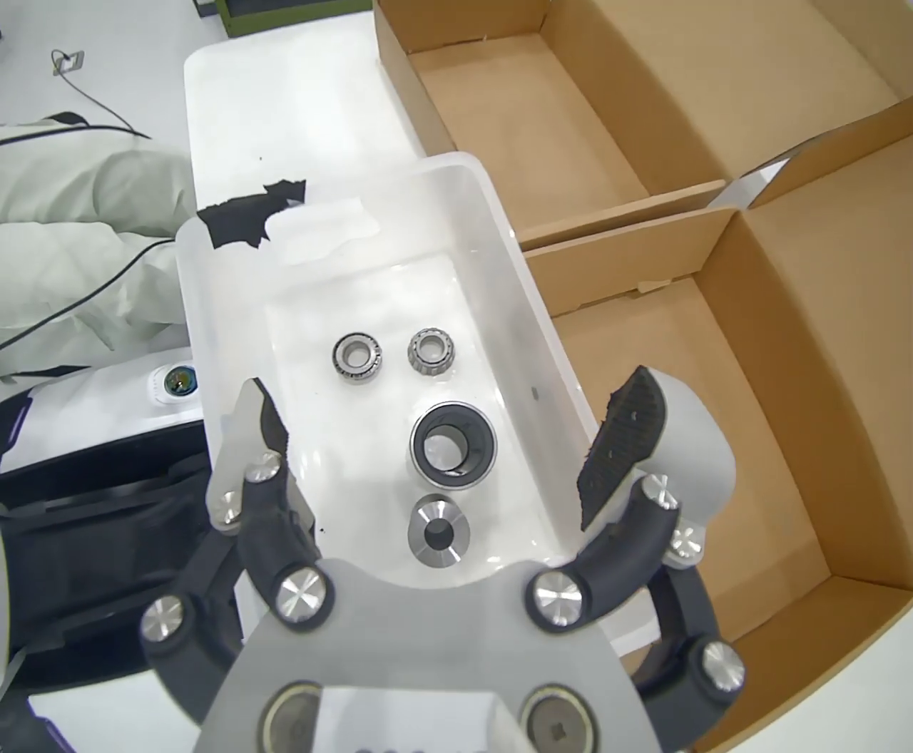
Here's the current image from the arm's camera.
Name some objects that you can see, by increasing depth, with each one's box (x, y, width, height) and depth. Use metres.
metal roller bearing: [332, 332, 50, 49], 0.272 m
metal roller bearing: [408, 328, 47, 48], 0.278 m
white plastic bin: [178, 153, 419, 435], 0.292 m
brown cardboard box: [375, 0, 538, 250], 0.355 m

